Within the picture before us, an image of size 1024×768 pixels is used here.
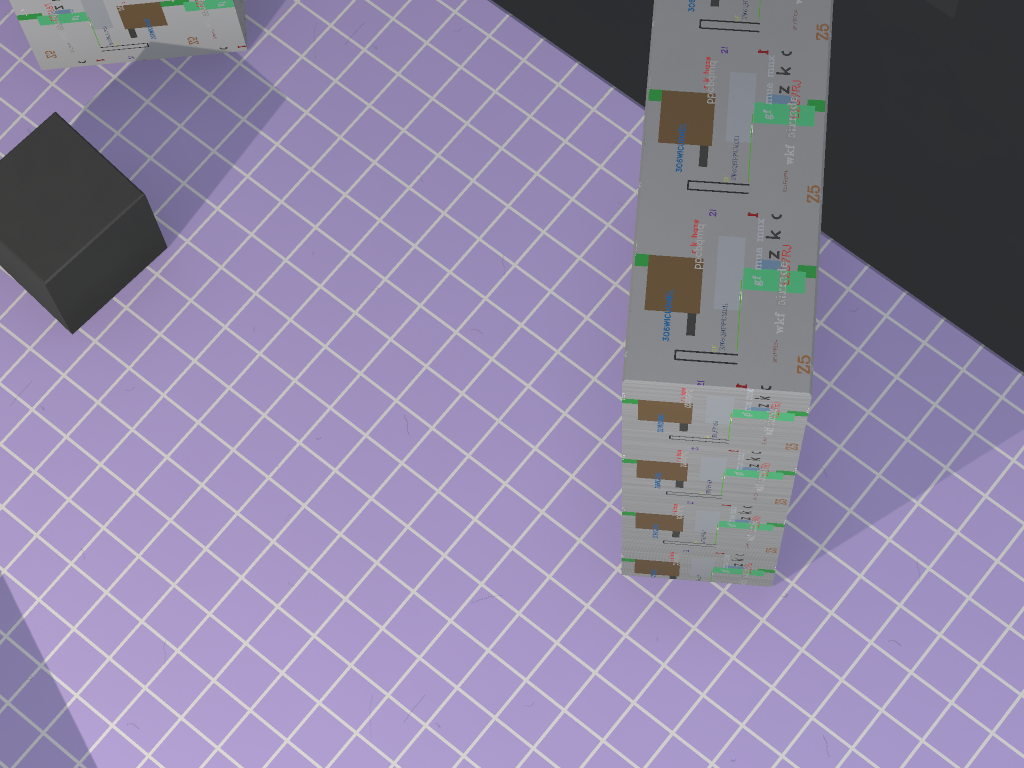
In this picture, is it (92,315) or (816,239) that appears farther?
(92,315)

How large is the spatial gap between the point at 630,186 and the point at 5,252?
252 mm

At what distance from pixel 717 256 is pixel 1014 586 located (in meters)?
0.25

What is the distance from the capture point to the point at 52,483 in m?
0.97

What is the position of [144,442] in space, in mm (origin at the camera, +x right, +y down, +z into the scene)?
(-146, 23, 979)

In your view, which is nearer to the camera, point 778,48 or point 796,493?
point 778,48

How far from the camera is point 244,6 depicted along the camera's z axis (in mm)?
1044

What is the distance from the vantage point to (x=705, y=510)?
2.842 ft

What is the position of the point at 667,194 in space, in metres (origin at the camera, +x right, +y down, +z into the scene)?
(0.049, -0.060, 0.777)

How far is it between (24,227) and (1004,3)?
44.2 centimetres

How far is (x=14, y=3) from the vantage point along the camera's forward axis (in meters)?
0.99

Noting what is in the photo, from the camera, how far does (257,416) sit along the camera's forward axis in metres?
0.98

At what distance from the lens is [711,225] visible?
2.534 ft

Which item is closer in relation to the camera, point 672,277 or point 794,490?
point 672,277

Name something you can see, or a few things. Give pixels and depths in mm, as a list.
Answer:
- box [723,285]: 765 mm

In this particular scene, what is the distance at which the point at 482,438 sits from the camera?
974 millimetres

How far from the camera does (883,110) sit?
1253 millimetres

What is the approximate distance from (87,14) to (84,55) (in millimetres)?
34
